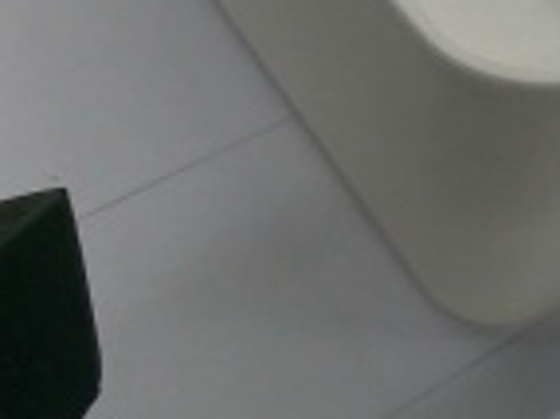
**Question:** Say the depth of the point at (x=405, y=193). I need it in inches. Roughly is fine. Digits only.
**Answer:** 7

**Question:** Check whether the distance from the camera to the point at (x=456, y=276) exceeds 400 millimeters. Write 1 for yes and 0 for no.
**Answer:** 0

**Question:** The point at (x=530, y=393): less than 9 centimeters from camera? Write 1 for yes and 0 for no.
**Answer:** 0

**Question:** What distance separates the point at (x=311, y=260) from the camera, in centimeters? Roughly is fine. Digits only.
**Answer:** 22

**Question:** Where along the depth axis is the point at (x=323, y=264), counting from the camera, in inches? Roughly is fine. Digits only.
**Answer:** 9

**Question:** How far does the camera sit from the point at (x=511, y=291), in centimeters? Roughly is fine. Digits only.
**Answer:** 18

